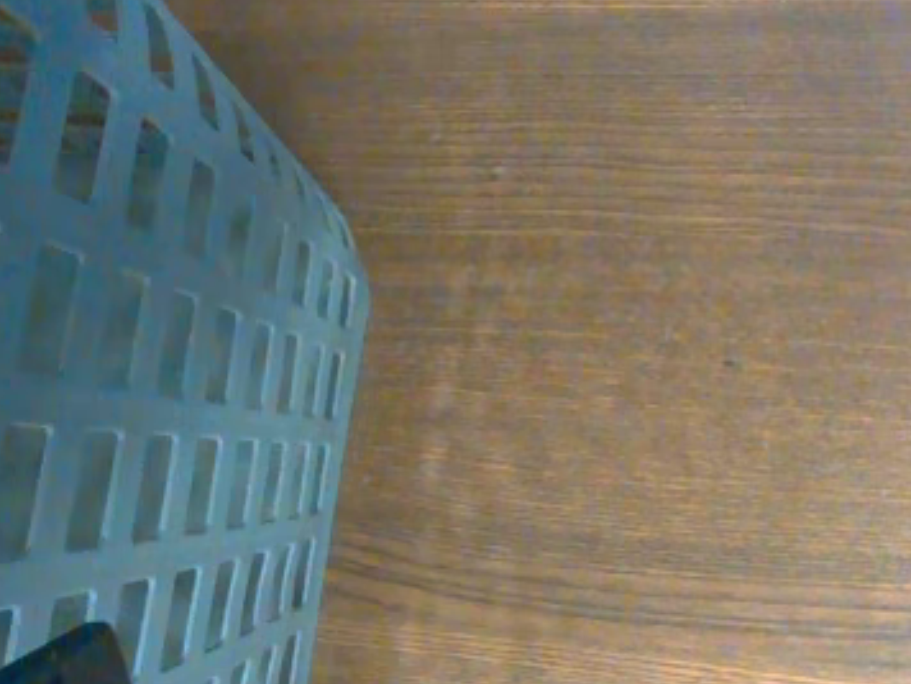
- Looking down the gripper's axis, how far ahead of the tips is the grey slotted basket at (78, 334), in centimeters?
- Around 9.1 centimeters forward.
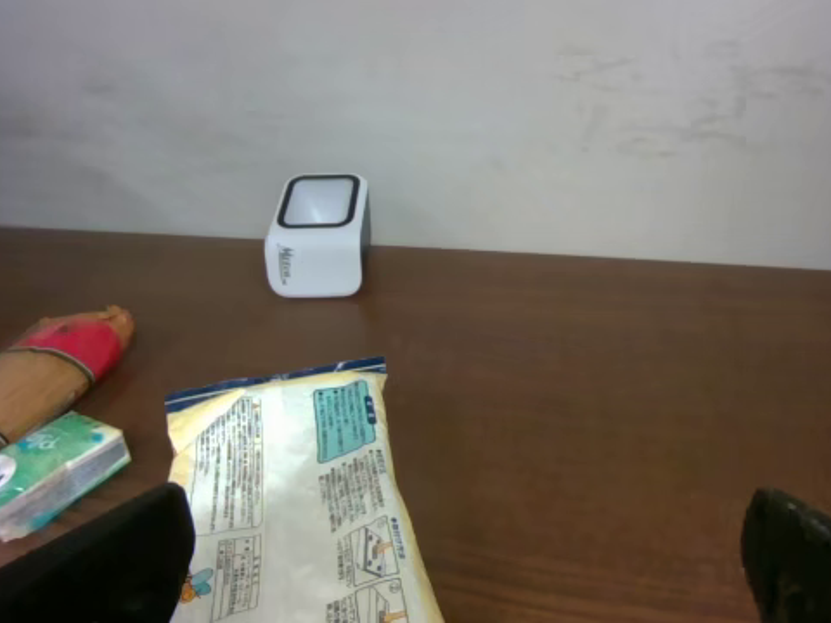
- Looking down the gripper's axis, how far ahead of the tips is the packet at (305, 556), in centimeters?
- Around 11.2 centimeters forward.
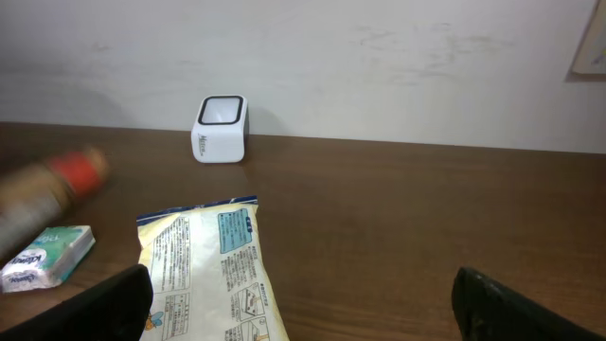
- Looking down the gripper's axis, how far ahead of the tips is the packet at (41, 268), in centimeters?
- Around 14.8 centimeters forward.
